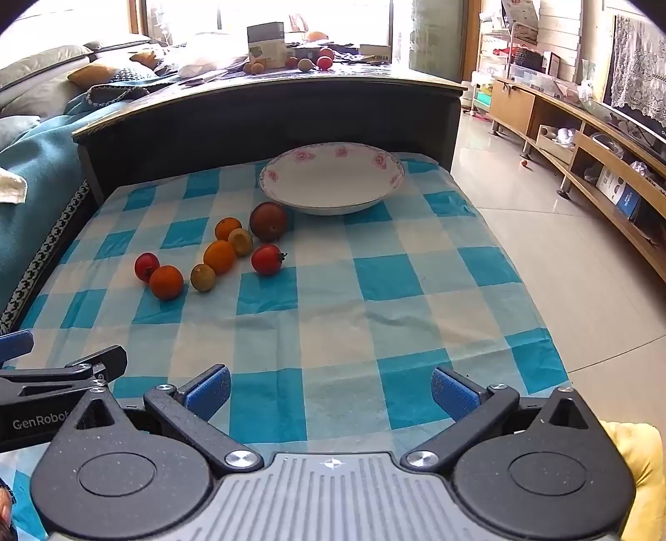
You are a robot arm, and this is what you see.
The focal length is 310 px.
Pretend the robot grabs the small orange at [220, 254] and brings it to the plate at [327, 179]. Does the gripper carry it left or right in the frame?
right
Does the brown fruit at [269, 222] measure more than 5.5 centimeters in width?
nope
